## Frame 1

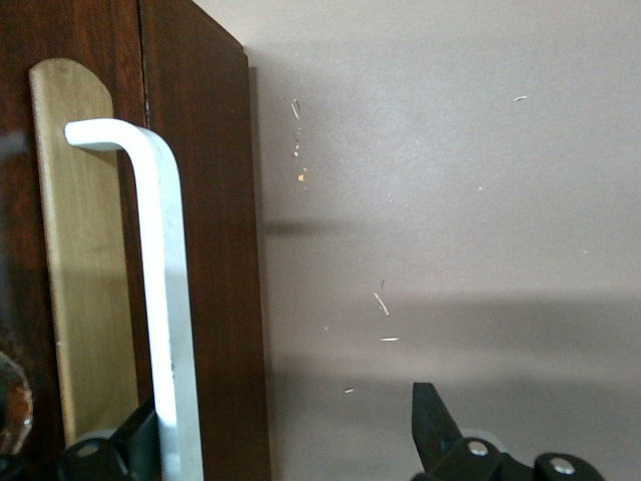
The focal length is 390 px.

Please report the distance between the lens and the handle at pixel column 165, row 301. 0.119 meters
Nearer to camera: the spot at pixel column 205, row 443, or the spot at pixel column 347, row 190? the spot at pixel column 205, row 443
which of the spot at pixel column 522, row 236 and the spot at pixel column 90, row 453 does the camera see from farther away the spot at pixel column 522, row 236
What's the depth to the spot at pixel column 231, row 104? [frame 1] 0.236 meters
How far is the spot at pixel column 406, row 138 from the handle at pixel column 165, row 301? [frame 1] 0.180 meters
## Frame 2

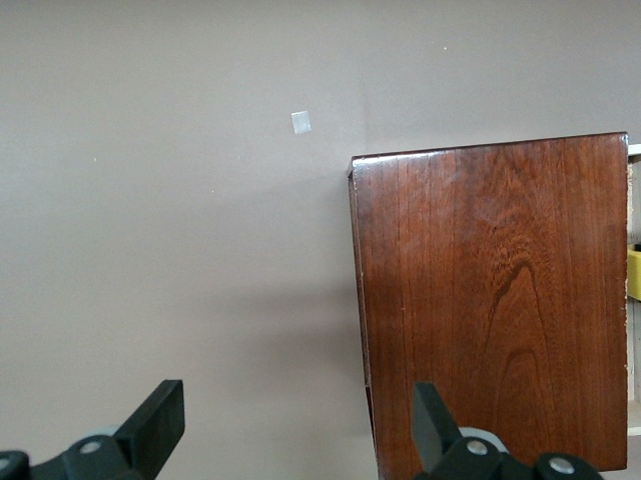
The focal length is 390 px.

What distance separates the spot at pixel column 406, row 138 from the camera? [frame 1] 0.243 meters
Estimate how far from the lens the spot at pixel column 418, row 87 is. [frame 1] 0.239 meters
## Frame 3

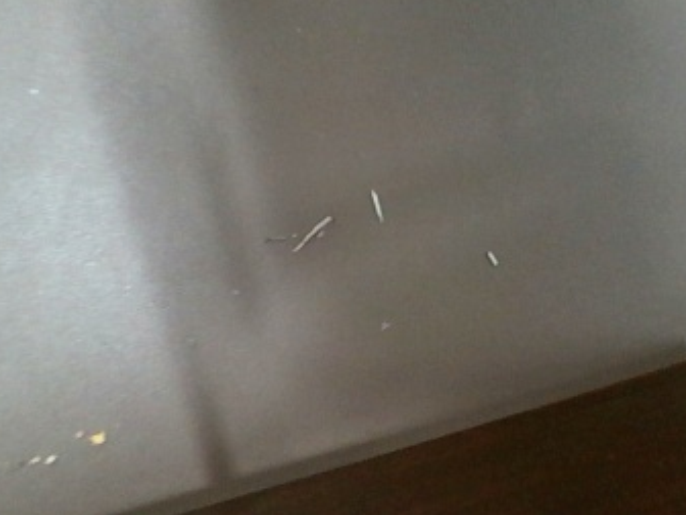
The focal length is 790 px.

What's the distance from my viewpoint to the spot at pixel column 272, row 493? 0.281 meters
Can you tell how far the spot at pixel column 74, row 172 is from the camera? 0.258 meters
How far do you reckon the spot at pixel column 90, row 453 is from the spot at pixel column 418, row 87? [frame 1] 0.237 meters
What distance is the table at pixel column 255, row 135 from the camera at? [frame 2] 0.568 meters
